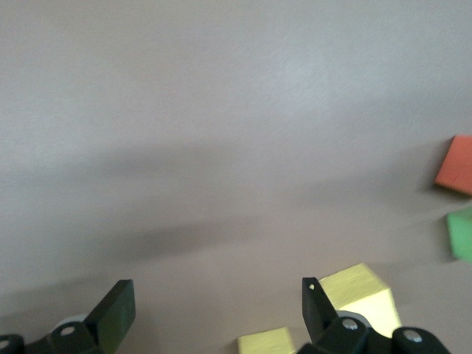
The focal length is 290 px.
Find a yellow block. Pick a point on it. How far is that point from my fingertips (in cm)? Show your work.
Where the fingertips would meet: at (218, 282), depth: about 16.4 cm
Yellow block: at (276, 341), depth: about 35.4 cm
Forward = object depth - fingertip depth = 35.4 - 16.4 = 19.0 cm
Right of the fingertips: about 5.9 cm
Down from the fingertips: about 14.4 cm
Distance = sqrt(forward^2 + right^2 + down^2) = sqrt(19.0^2 + 5.9^2 + 14.4^2) = 24.6 cm
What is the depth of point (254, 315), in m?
0.36
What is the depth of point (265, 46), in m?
0.30
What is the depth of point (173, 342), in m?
0.36
